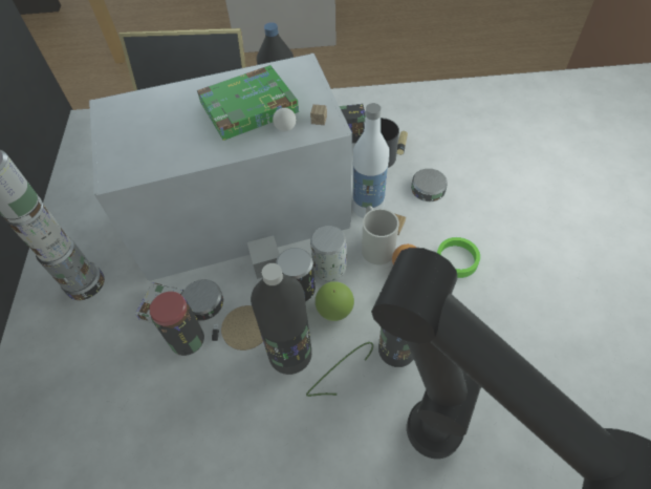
1. depth of the cube located at 263,253
[mm] Just the number.
1096
2. The can located at 429,185 and pixel 190,73: how much farther off is the second one? [mm] Just the number.
184
3. i need the depth for the mug located at 378,226
[mm] Just the number.
1143
4. farther from camera: pixel 193,237 than pixel 79,124? Reply YES or NO.
NO.
5. depth from camera for pixel 351,353
[mm] Just the number.
1020
6. Has pixel 330,214 got more than 500 millimeters of space between it and the camera? Reply YES or NO.
YES.
7. How far from the camera would you say pixel 193,255 is? [mm] Just the number.
1110
